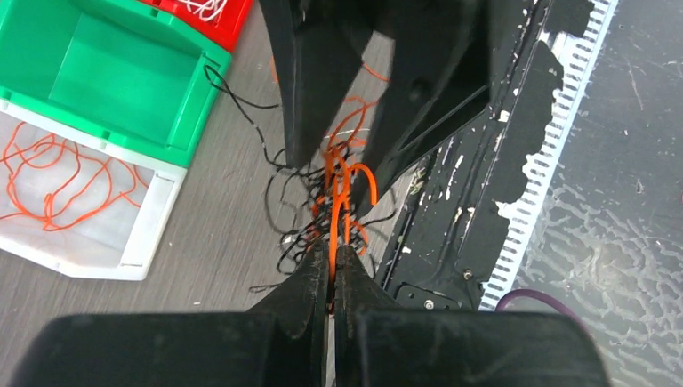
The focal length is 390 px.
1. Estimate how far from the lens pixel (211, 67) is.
36.7 cm
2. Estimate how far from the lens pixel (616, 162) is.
42.0 cm
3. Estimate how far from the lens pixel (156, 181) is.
36.0 cm
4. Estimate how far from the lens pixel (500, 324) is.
3.4 cm
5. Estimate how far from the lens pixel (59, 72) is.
39.5 cm
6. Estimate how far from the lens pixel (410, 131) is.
13.6 cm
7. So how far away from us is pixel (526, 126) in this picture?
41.6 cm
